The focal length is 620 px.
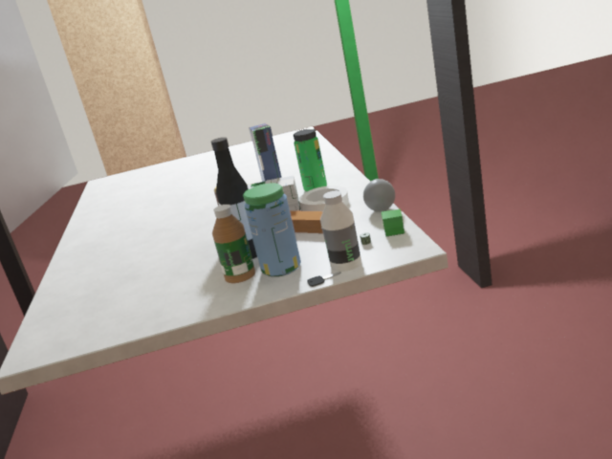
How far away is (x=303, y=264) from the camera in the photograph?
1114 millimetres

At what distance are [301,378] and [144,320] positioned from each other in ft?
4.258

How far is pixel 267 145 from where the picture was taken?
1.346m

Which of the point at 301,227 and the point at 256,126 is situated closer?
the point at 301,227

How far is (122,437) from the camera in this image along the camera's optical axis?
2154mm

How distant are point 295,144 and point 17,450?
1.595m

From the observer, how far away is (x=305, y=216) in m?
1.246

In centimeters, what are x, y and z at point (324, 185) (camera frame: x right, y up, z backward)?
(4.4, 10.5, -145.7)

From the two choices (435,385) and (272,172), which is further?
(435,385)

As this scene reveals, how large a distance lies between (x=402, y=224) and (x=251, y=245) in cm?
28.4

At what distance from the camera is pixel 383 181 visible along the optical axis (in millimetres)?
1244

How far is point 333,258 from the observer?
105.5cm

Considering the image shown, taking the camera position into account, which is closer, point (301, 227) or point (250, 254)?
point (250, 254)

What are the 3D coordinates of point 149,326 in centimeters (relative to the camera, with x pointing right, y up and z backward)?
(-25.4, -15.8, -101.8)

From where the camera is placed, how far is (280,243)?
3.478 ft

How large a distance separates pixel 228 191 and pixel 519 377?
133.8 cm

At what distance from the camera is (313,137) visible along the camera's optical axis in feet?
4.631
